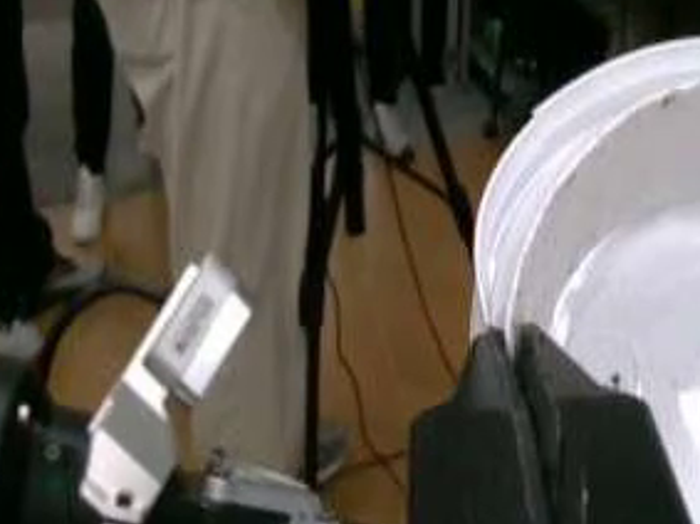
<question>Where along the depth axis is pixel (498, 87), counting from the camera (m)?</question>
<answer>2.84m</answer>
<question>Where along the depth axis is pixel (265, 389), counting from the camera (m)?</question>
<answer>1.22m</answer>
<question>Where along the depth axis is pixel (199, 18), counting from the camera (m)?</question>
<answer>1.02m</answer>
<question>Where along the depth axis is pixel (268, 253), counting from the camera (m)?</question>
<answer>1.15m</answer>
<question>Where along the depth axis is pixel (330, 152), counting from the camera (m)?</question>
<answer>1.35m</answer>
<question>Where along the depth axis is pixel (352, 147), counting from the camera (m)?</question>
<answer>1.32m</answer>
